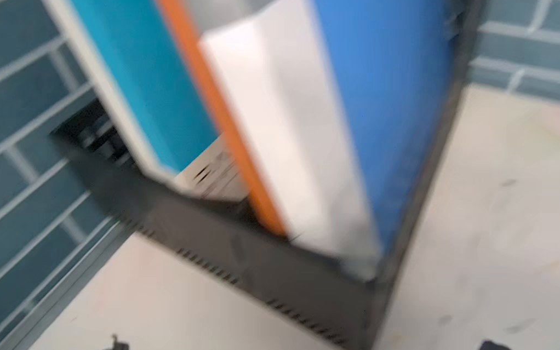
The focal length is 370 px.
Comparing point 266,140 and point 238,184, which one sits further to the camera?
point 238,184

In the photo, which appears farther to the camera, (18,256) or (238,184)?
(18,256)

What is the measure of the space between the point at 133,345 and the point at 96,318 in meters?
0.041

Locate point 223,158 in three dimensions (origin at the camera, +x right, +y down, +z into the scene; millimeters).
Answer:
(-36, -11, 246)

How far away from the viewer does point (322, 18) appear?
0.169m

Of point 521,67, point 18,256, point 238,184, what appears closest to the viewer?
point 238,184

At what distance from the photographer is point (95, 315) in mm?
296

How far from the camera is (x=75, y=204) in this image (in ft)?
1.147

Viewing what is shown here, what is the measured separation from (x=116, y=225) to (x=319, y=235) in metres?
0.219

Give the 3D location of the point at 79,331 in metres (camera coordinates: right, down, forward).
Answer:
(-0.144, 0.104, 0.289)

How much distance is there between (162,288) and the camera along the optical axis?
29.8 centimetres

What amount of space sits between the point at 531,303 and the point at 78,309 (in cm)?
32.6

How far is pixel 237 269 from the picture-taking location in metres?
0.255

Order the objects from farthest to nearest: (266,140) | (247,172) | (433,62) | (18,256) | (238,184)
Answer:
(18,256)
(433,62)
(238,184)
(247,172)
(266,140)

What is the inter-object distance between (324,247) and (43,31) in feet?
0.836

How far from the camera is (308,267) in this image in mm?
198

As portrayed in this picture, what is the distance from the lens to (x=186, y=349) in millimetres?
265

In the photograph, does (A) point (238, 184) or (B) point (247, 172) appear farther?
(A) point (238, 184)

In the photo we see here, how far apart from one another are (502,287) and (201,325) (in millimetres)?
211

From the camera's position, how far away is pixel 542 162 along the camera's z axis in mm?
313

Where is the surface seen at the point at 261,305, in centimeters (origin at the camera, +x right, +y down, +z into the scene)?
(-1.2, 8.5, 27.3)

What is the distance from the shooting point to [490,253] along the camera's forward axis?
0.270m

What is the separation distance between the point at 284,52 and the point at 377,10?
9.1 centimetres
